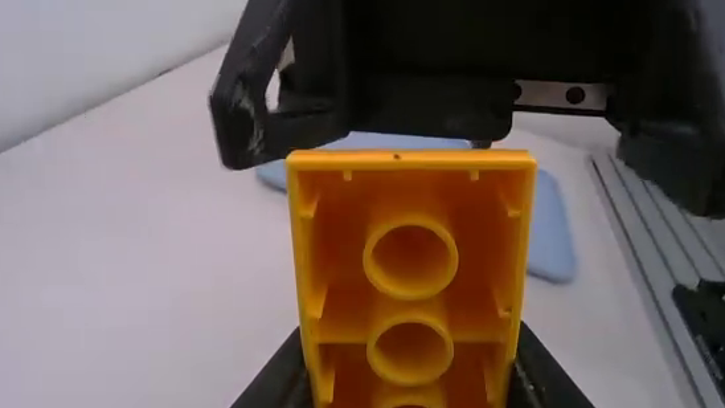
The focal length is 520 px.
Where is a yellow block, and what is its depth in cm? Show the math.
Pixel: (412, 239)
Edge pixels: (300, 313), (520, 313)
Size in the image = 520 − 300 = 220 px
Real size ≈ 3.1 cm
Distance from the camera = focal length × real size ÷ size in the image = 520 × 3.1 ÷ 220 = 7.3 cm
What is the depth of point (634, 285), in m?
0.610
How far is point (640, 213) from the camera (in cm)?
74.0
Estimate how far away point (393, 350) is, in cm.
7.8
